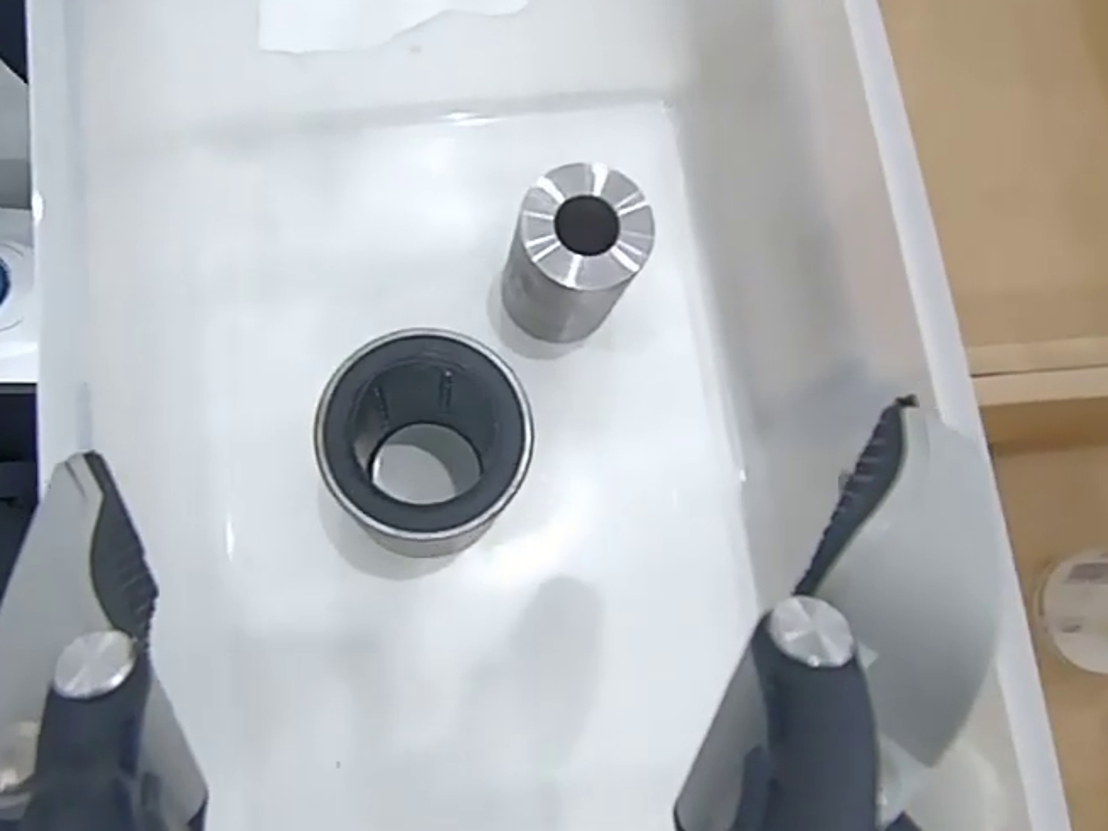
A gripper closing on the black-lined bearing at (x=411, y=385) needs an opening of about 2 inches.
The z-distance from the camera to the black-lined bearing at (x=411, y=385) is 9 inches.
